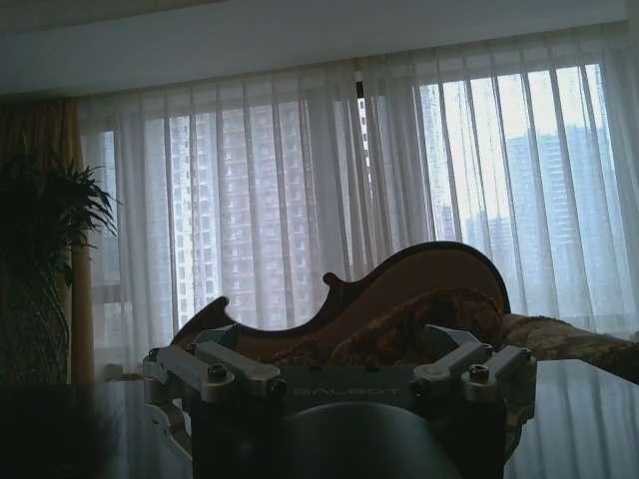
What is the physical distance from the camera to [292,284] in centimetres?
249.0

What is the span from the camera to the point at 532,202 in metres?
2.378

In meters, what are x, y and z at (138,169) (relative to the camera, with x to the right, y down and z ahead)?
(-1.220, -0.502, 2.680)

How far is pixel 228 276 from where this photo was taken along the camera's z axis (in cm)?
253.9

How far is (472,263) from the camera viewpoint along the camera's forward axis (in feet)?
5.822

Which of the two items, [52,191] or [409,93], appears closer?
[52,191]

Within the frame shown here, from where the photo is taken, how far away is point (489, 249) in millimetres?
2375

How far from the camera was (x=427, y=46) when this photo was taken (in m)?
2.348

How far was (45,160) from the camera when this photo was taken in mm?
2463

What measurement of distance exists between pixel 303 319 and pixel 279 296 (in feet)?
0.694

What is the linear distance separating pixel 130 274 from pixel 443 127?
2286mm

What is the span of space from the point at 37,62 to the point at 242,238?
1.481 metres

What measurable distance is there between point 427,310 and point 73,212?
182.3 centimetres

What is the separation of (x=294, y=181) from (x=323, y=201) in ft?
0.777

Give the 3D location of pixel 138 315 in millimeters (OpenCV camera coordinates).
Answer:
(-1182, 494, 2596)

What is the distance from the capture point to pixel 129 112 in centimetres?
272.5

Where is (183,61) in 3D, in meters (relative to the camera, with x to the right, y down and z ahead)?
(-0.772, -1.057, 2.270)

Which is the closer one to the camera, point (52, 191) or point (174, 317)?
point (52, 191)

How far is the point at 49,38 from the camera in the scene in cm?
190.3

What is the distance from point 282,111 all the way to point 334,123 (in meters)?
0.364
